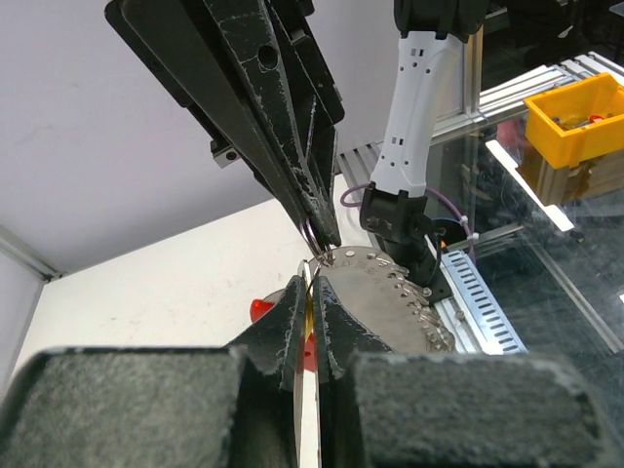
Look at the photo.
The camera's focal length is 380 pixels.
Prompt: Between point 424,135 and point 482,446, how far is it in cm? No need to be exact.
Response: approximately 47 cm

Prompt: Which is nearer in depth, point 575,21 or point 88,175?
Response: point 88,175

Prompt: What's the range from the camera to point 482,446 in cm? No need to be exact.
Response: approximately 3 cm

